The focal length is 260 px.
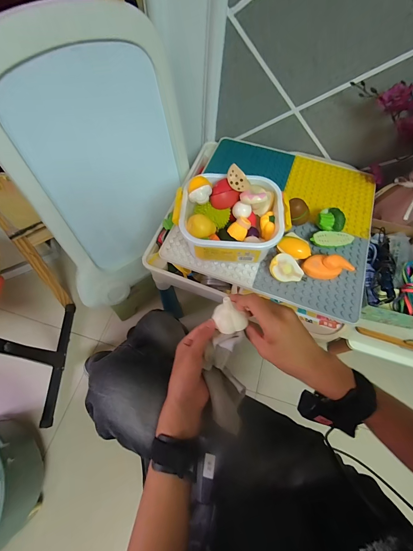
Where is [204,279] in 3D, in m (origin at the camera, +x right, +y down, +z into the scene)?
(-0.005, 0.008, 0.591)

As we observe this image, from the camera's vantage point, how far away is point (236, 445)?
0.389 m

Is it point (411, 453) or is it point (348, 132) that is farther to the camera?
point (348, 132)

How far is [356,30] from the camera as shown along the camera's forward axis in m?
0.473

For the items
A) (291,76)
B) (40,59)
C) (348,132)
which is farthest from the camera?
(348,132)

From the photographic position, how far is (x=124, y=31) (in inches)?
19.35

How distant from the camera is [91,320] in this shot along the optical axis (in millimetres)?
976

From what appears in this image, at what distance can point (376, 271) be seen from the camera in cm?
57.8

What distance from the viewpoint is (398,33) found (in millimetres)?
461

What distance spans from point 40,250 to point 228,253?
0.827 m

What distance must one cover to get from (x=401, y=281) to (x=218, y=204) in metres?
0.459

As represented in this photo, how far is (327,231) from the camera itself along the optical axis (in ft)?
1.811

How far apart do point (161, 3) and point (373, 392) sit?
78.3 cm

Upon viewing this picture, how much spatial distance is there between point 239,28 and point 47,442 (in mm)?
1192

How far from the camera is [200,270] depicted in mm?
540

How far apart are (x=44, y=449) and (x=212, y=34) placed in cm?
117.9

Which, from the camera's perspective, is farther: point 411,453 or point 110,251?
point 110,251

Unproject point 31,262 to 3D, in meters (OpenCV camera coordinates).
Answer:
(-0.523, -0.038, 0.764)

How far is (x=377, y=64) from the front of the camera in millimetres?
504

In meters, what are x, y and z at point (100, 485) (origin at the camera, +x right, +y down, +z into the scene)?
(-0.376, 0.745, 0.909)

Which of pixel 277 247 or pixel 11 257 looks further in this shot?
pixel 11 257

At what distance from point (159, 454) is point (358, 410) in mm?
245

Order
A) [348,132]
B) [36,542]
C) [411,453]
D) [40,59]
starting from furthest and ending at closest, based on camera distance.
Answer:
[36,542] > [348,132] > [40,59] > [411,453]
